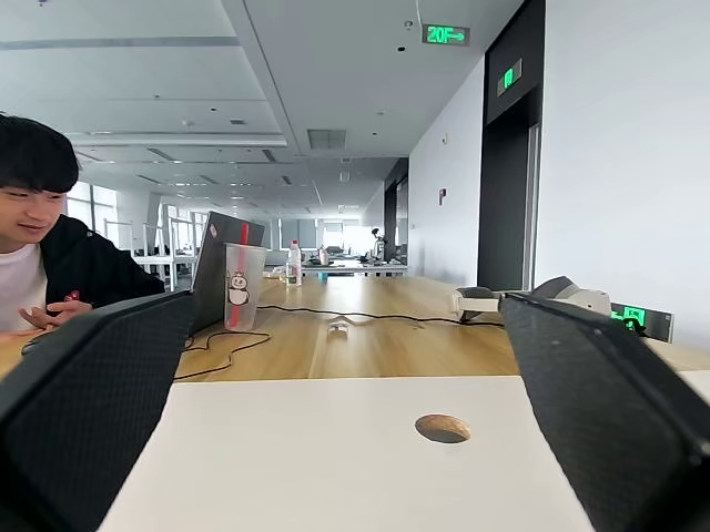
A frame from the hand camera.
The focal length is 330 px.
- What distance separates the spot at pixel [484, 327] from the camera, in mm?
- Roughly 677 millimetres from the viewpoint.
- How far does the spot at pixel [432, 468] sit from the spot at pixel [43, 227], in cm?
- Looks like 79.0 centimetres.
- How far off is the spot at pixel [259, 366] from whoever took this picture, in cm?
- It's about 47.0 centimetres away.
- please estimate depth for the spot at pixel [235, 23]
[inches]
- Around 85.7 inches.
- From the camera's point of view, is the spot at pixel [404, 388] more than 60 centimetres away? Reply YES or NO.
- NO
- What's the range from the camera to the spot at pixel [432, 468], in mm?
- It's 253 millimetres away.
